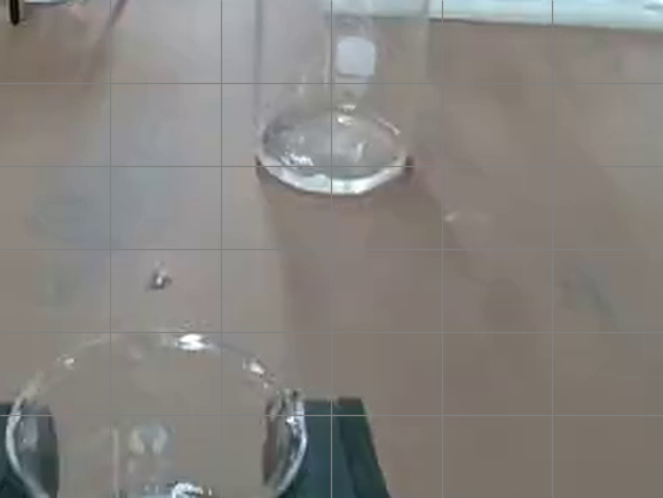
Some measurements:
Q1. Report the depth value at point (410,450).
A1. 249 millimeters

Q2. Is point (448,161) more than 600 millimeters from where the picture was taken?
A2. No

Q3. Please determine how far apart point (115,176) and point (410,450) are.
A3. 177 millimeters

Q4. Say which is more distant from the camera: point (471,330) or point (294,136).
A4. Point (294,136)

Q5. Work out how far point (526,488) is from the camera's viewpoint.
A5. 243 millimeters

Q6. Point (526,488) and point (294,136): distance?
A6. 162 millimeters

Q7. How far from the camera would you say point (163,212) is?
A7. 329 millimeters

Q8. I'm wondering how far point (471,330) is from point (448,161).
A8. 106 millimeters

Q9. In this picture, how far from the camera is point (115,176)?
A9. 348 millimeters

